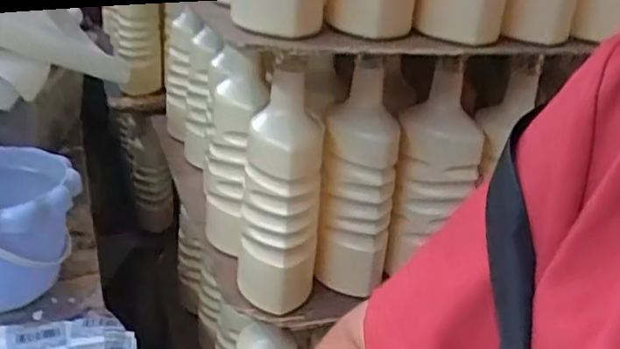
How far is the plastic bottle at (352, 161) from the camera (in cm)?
61.9
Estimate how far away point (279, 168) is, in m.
0.558
